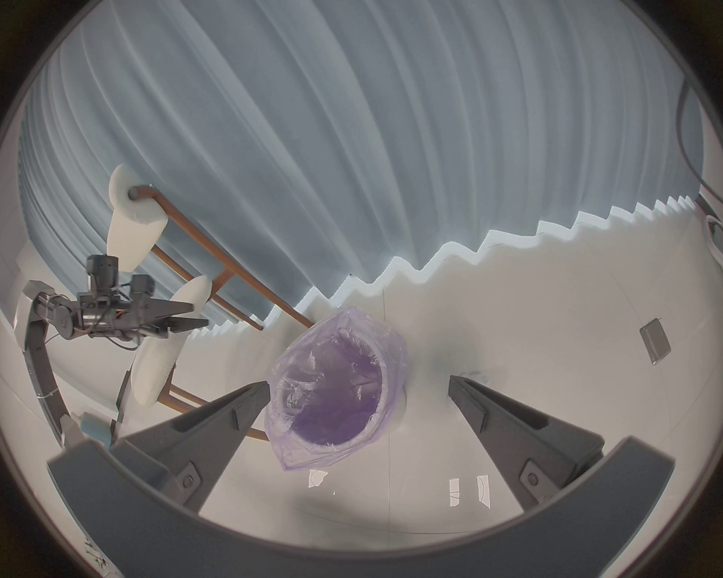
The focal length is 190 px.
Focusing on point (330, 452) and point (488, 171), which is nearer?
point (330, 452)

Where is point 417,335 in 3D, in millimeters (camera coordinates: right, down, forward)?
(167, 137, 558)

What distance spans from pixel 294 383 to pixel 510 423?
372 mm

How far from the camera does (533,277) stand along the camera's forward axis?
0.500 m

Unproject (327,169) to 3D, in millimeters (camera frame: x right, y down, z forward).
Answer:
(-87, -310, 451)

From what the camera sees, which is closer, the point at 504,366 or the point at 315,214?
the point at 504,366

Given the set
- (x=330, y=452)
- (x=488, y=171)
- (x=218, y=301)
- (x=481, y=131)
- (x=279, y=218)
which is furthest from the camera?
(x=218, y=301)

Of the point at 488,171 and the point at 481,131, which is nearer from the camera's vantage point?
the point at 481,131

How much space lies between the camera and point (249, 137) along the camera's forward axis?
392 millimetres

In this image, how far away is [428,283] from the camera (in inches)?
25.82

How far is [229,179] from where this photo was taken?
0.425 meters

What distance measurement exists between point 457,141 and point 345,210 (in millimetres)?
350

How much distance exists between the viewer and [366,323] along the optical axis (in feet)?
1.262

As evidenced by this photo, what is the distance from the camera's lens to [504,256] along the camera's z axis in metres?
0.588

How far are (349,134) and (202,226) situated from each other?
537 mm

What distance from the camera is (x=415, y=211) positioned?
1.762ft

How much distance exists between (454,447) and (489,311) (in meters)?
0.376

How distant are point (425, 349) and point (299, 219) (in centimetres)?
54.8

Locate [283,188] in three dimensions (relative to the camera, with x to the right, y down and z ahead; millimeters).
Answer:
(-228, -296, 512)

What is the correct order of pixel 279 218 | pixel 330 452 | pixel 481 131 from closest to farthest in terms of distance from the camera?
pixel 330 452 → pixel 481 131 → pixel 279 218

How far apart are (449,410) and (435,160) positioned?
610 mm

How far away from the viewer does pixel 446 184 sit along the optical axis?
45.6 centimetres

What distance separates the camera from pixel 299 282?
800mm
